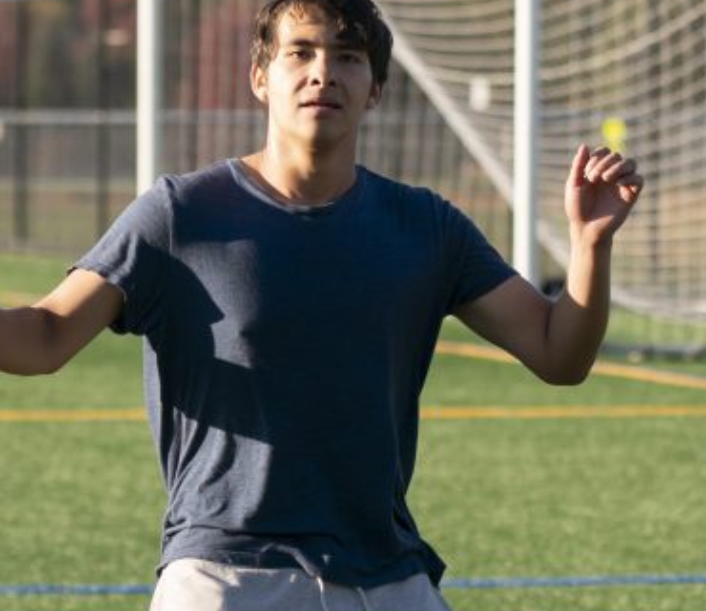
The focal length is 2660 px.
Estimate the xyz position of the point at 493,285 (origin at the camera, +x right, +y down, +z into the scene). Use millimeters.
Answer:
(220, -32, 4185)

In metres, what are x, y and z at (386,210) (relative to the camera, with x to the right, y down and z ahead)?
(0.05, -0.14, 4.08)

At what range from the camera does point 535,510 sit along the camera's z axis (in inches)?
379

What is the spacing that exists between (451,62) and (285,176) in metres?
14.1

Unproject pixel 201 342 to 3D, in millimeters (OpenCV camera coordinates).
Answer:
(-228, 56, 3994)

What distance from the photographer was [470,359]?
50.7 ft

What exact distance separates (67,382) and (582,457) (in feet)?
13.0

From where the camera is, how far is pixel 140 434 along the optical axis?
11961mm

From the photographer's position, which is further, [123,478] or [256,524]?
[123,478]

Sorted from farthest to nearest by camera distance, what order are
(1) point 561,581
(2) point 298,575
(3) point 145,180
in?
(3) point 145,180 > (1) point 561,581 > (2) point 298,575

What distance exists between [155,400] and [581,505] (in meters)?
5.83

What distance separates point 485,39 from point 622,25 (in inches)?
48.5

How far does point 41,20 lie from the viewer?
246ft

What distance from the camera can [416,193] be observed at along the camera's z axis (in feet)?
13.6

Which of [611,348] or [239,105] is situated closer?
[611,348]

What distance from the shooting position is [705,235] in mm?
17935

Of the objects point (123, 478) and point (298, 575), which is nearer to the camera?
point (298, 575)

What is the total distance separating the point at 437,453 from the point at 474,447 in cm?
26

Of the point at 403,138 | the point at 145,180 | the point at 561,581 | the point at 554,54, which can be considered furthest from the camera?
the point at 403,138

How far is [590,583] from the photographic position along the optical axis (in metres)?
8.13

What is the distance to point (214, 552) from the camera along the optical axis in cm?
391

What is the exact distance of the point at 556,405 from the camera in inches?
513

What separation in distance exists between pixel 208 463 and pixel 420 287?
1.38ft
